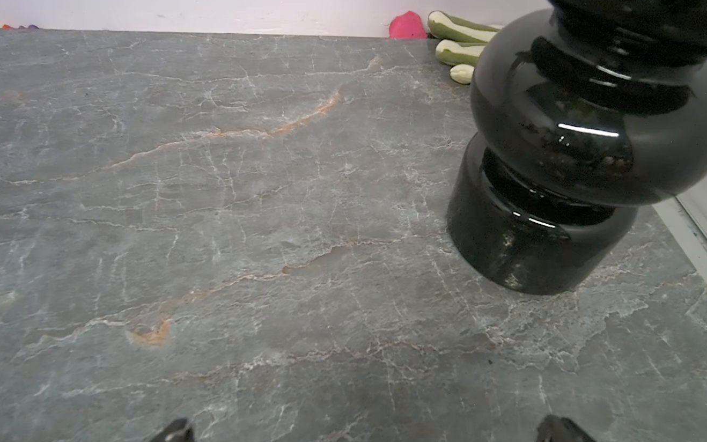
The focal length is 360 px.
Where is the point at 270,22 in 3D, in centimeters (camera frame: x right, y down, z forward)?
(-8.5, -19.0, 38.6)

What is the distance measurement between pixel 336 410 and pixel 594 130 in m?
0.15

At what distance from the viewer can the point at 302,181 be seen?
0.25 meters

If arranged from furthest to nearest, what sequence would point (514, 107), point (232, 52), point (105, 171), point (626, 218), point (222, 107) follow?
point (232, 52) > point (222, 107) > point (105, 171) > point (626, 218) > point (514, 107)

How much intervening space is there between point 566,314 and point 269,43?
340 millimetres

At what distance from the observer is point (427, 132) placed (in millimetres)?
286

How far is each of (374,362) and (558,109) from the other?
5.07 inches

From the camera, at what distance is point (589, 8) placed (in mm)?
117

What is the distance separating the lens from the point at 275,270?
0.20 meters

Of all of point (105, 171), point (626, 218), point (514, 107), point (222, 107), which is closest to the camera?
point (514, 107)

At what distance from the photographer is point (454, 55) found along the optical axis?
0.33 m

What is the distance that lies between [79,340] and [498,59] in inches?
9.02

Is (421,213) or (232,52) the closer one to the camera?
(421,213)

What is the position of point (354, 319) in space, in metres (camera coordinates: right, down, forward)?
(0.001, 0.048, 0.185)

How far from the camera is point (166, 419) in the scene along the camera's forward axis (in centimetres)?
15.5

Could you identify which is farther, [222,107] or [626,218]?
[222,107]

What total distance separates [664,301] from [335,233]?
19.1 cm

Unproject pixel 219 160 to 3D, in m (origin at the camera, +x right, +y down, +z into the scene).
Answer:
(-0.094, -0.039, 0.259)

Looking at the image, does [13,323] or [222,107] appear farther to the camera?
[222,107]

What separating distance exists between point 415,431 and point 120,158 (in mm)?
249

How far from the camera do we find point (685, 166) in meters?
0.13

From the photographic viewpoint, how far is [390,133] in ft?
0.93

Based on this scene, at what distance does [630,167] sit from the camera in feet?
0.43
